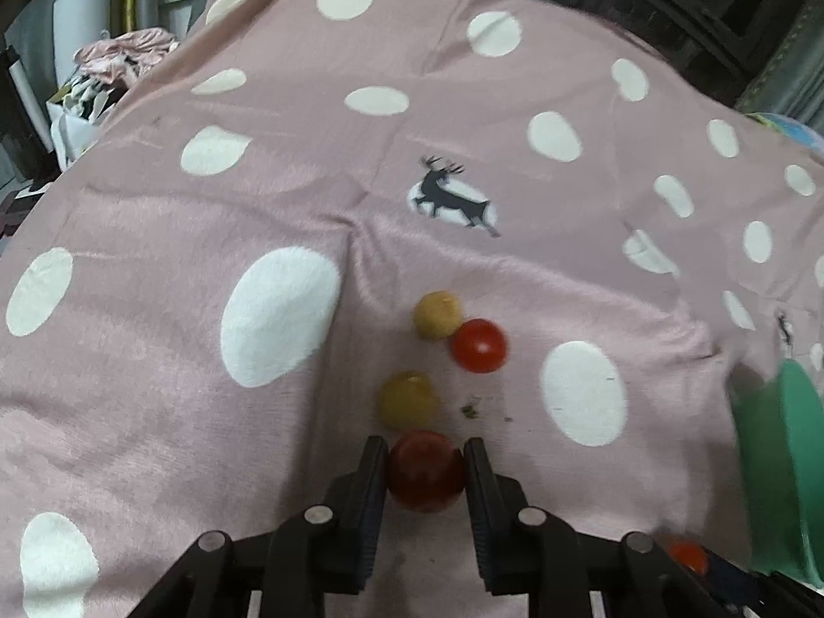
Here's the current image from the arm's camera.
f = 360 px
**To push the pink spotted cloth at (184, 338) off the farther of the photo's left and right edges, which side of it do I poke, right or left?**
Left

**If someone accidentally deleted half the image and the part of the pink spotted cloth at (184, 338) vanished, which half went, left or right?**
Left

